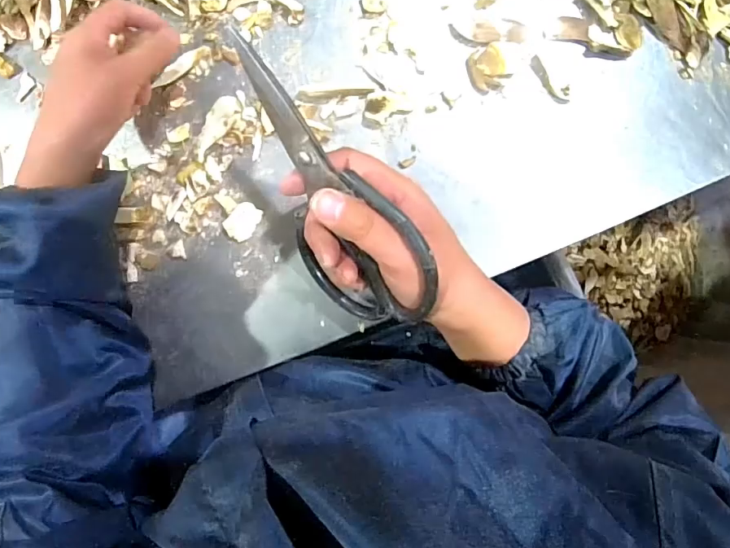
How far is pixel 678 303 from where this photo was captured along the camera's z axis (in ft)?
2.90

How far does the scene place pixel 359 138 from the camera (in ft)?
1.16

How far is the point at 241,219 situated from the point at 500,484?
251 millimetres

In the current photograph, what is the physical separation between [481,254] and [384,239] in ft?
0.37

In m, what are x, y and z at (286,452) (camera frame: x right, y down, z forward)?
(-0.034, 0.080, 0.213)

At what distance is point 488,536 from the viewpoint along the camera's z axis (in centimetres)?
17.5

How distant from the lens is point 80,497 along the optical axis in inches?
9.72

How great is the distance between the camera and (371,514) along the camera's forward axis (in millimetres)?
184

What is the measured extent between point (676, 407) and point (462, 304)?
0.19 metres

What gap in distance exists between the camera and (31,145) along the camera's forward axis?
23.7 cm

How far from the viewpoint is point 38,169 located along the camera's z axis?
0.23 meters

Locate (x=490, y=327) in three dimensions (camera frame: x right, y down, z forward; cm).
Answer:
(8.2, 3.3, 31.6)

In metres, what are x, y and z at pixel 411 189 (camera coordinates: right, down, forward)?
(0.029, -0.050, 0.297)

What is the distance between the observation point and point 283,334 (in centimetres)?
36.8

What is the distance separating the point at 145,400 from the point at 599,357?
0.33 metres

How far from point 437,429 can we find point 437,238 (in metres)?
0.11

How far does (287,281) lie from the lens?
0.36 meters
